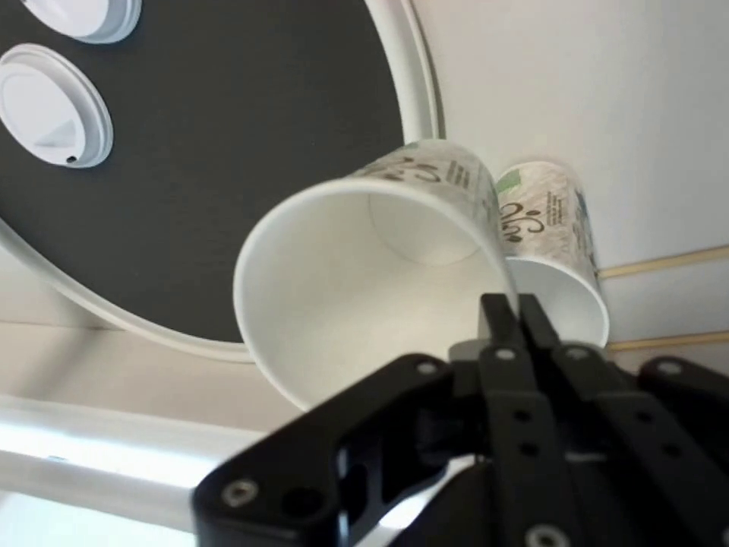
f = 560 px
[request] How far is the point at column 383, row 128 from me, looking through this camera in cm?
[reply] Around 34.1 centimeters.
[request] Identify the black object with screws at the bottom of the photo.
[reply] A robotic gripper
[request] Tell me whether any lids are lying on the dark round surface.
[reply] Yes, there are white lids on the dark round surface.
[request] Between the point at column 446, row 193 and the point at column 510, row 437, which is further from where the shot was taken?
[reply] The point at column 446, row 193.
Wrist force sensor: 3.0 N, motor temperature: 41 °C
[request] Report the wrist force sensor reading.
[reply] 3.0 N
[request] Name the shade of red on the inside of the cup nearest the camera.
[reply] It's white inside, not red.
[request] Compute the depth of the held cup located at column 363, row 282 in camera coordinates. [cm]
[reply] Around 22.7 centimeters.
